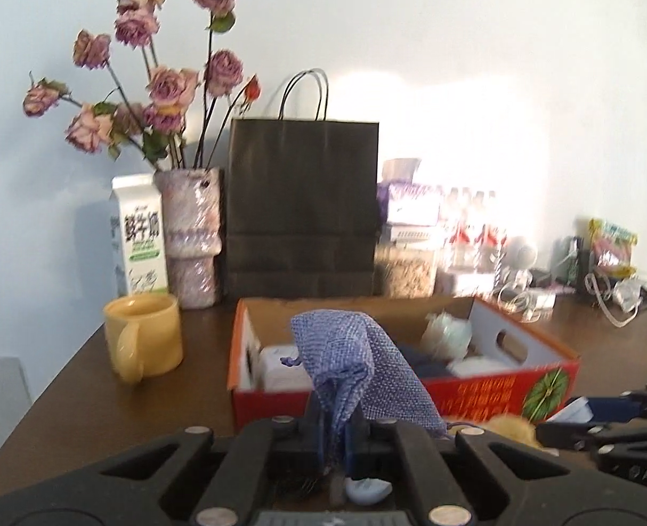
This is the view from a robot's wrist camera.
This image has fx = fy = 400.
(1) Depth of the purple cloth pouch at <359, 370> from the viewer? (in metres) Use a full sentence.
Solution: The z-distance from the camera to the purple cloth pouch at <359, 370> is 0.126 metres.
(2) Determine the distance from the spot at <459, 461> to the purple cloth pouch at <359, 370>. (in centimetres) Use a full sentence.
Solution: A straight line from the spot at <459, 461> to the purple cloth pouch at <359, 370> would be 5.0 centimetres long.
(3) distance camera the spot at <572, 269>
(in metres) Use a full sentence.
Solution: In camera coordinates, the spot at <572, 269> has a depth of 0.854 metres.
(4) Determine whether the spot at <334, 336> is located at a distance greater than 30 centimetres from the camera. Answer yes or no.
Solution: no
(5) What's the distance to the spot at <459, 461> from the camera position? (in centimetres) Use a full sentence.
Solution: From the viewpoint of this photo, the spot at <459, 461> is 8.2 centimetres away.
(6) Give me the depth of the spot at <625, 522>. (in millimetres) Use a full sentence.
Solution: The range from the camera to the spot at <625, 522> is 41 millimetres.
